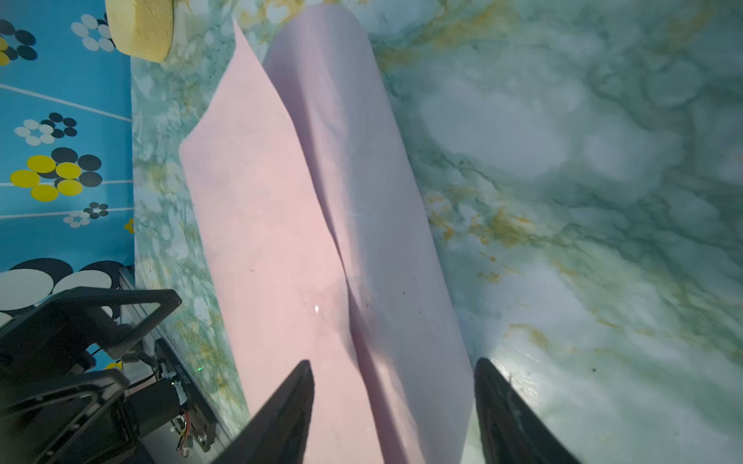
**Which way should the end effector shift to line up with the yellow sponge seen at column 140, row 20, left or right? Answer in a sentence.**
Relative to my fingers, the yellow sponge seen at column 140, row 20 is on my left.

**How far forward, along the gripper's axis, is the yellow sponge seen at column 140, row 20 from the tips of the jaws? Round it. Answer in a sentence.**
Along the gripper's pointing direction, the yellow sponge seen at column 140, row 20 lies ahead of the fingertips by 30 centimeters.

